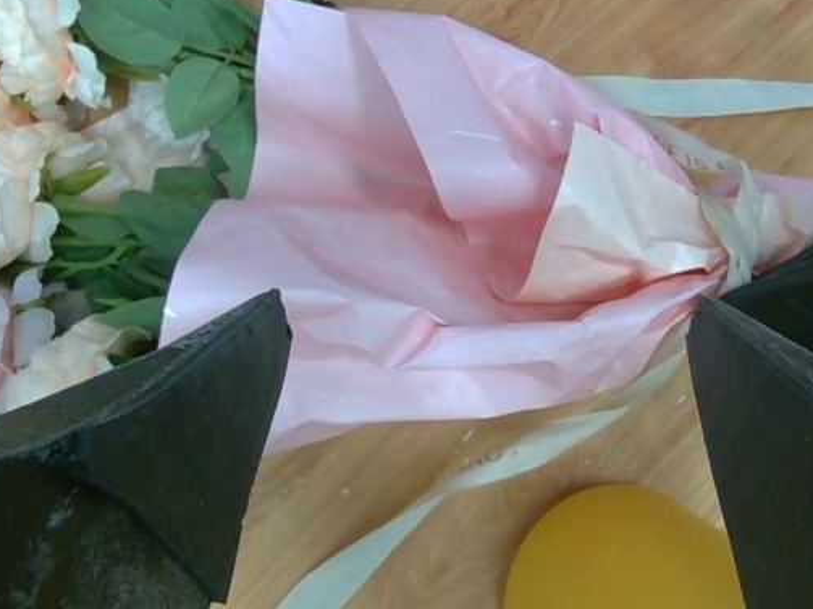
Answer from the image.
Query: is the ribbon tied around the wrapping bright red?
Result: no, it's off-white
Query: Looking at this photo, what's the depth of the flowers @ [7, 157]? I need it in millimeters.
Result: Its depth is about 297 mm.
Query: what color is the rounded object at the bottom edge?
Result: yellow, slightly orange
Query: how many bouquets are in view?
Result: There is one bouquet.
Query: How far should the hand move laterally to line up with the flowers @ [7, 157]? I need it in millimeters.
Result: Probably 208 mm left.
